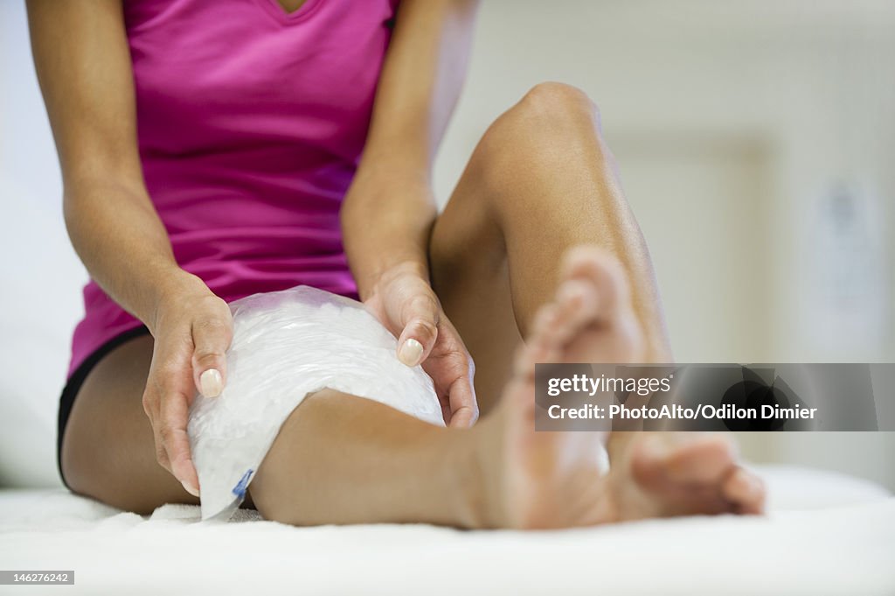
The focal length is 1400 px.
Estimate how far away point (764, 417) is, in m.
1.19
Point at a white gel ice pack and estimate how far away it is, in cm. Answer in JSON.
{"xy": [289, 374], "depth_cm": 115.3}
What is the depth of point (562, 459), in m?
0.91
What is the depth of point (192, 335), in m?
1.20
